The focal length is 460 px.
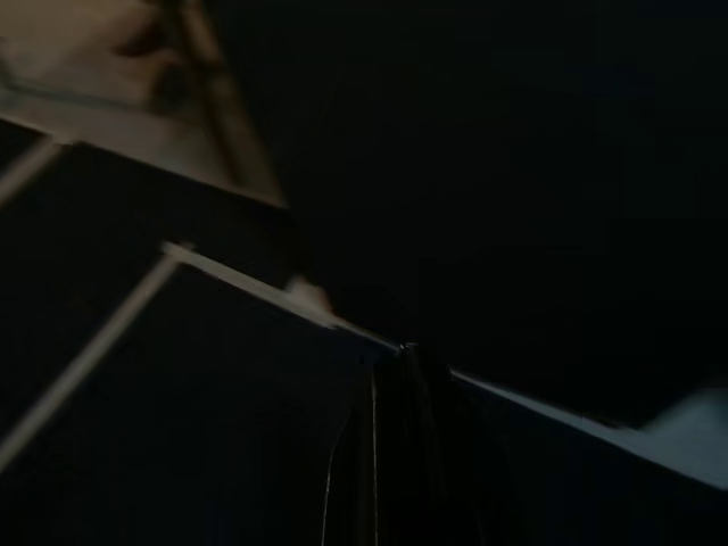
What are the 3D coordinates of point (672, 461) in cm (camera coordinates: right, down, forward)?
(44.3, 27.8, 66.2)

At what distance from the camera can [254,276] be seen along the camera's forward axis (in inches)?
35.95

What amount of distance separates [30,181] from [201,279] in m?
0.628

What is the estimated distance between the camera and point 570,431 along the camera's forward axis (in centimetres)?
70.1

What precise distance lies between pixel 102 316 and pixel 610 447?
36.57 inches

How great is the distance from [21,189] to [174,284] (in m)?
0.584

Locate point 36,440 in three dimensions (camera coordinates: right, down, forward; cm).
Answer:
(-56.8, 29.9, 79.7)

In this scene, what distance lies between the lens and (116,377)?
2.753ft

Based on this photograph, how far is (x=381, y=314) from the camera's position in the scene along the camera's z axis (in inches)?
29.47

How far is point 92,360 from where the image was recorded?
86.5 centimetres

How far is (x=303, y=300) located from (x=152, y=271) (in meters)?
0.338

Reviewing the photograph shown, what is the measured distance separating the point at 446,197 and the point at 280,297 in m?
0.495

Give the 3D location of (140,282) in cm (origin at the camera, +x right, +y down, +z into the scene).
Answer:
(-46.0, 3.0, 94.3)

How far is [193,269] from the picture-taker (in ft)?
3.095

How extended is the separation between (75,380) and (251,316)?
34.3 centimetres

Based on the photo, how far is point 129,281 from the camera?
37.37 inches

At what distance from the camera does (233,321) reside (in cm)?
86.7

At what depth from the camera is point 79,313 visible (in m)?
0.925
